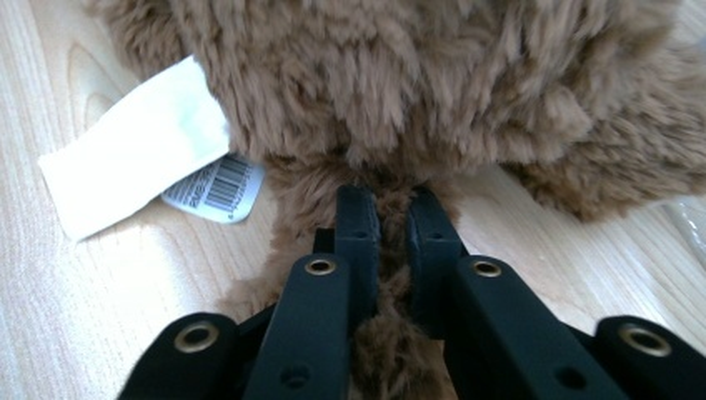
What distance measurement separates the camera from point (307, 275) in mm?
71

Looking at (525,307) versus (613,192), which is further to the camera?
(613,192)

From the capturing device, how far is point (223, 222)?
13.4 centimetres

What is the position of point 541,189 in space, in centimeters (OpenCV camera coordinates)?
(8.2, -0.5, 15.6)

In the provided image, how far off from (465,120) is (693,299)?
14.6cm

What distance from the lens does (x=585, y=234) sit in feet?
0.514

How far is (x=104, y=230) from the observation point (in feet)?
0.415

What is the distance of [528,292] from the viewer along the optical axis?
0.214 feet

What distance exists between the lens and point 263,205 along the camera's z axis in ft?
0.412

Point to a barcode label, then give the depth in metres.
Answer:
(212, 189), 0.137 metres

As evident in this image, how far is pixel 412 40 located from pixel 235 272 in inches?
3.63

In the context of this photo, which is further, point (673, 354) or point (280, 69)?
point (280, 69)

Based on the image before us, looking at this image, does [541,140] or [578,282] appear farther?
[578,282]

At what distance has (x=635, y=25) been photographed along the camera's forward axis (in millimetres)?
74

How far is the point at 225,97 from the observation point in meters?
0.098

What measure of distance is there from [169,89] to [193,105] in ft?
0.036

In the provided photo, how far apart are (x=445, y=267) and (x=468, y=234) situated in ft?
0.237

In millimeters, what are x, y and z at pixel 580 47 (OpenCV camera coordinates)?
(49, -33, 77)
